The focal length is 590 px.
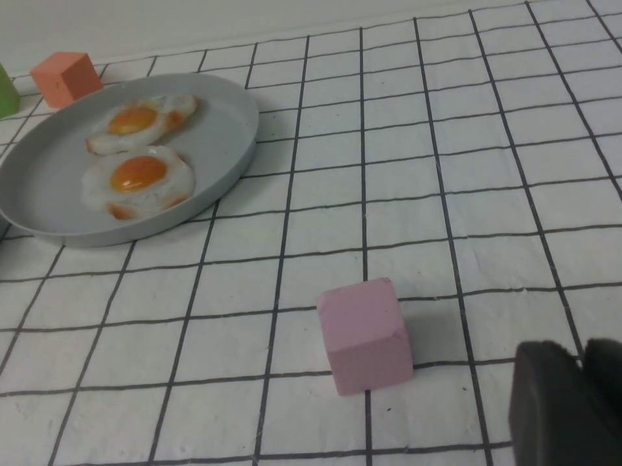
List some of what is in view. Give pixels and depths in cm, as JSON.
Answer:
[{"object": "pink block", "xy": [365, 333], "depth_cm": 24.2}]

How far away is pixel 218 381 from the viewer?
0.28 m

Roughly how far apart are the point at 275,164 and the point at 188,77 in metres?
0.13

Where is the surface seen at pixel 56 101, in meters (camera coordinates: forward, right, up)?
(0.515, -0.217, 0.112)

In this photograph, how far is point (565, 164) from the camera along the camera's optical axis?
0.35 m

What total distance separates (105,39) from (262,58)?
0.17m

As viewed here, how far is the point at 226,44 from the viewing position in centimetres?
56.0

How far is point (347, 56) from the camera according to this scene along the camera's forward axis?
502 mm

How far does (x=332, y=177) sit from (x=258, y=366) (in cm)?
14.8

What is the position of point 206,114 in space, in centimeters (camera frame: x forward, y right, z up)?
(46.7, -8.2, 9.3)

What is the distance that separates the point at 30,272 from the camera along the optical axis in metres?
0.37

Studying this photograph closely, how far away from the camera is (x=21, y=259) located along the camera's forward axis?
0.38m

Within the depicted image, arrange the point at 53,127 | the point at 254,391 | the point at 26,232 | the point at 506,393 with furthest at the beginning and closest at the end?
the point at 53,127 → the point at 26,232 → the point at 254,391 → the point at 506,393

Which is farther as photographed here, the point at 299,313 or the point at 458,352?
the point at 299,313

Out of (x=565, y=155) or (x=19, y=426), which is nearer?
(x=19, y=426)

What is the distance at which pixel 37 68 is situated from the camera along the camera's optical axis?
0.50 meters

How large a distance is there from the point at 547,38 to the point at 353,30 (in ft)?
0.55

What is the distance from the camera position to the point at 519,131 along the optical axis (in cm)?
38.2
